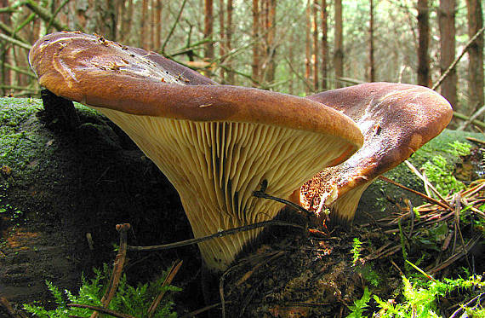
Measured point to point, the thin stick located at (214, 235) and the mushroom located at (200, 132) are 2.0 inches apart.
